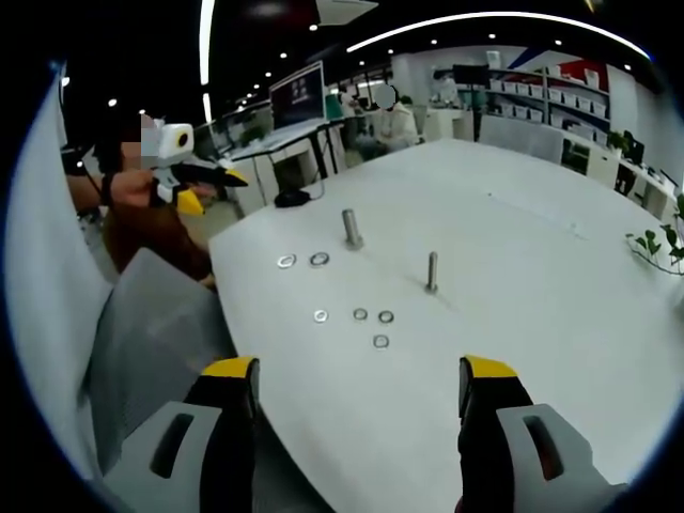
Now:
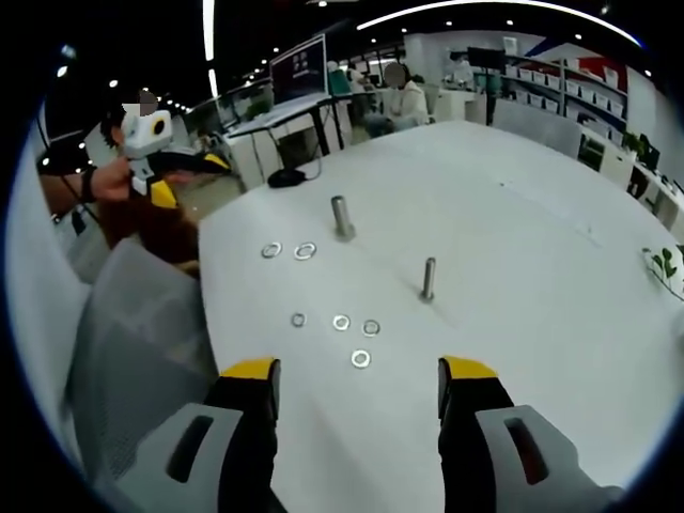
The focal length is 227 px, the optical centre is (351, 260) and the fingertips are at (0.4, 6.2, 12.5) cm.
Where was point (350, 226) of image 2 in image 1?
[358, 236]
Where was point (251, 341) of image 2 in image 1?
[276, 339]
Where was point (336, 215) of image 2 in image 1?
[346, 226]
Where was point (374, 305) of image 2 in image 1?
[386, 299]
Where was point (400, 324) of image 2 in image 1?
[411, 313]
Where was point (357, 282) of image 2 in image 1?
[369, 282]
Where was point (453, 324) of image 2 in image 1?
[456, 310]
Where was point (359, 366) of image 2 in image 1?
[378, 350]
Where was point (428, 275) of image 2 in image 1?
[431, 269]
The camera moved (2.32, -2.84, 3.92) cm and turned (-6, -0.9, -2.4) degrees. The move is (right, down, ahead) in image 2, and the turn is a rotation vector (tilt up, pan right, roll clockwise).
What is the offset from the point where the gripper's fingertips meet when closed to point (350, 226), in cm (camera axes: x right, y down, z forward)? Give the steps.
Same point in image 1: (358, 236)
Lens distortion: small
Without the rotation = (358, 236) rotated by (6, 0.9, 2.4) degrees = (363, 212)
Disparity in y = 212 − 226 = -14 px
Pixels from centre = 212 − 260 = -48 px
Depth = (focal length × move down − pixels from centre × move ahead) / disparity = (227 × (-2.84) − (-48) × 3.92) / (-14) = (-644.68 − (-188.16)) / (-14) = -456.52 / (-14) = 32.6 cm
Right of the camera ≈ -0.2 cm
Down from the camera ≈ -5.1 cm
Offset = (right, down, depth) − fingertips = (-0.2, -5.1, 32.6) − (0.4, 6.2, 12.5) = (-0.6, -11.3, 20.1) cm
Would the fingertips close on that exact spot? no
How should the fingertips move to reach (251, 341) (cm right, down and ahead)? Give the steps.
Same point in image 1: (276, 339)
Lens distortion: too large to triangulate
Depth ≈ 24.3 cm
Right of the camera ≈ -12.0 cm
Down from the camera ≈ 9.7 cm
Offset = (right, down, depth) − fingertips = (-12.0, 9.7, 24.3) − (0.4, 6.2, 12.5) = (-12.4, 3.5, 11.8) cm
Would the fingertips close on that exact spot? no
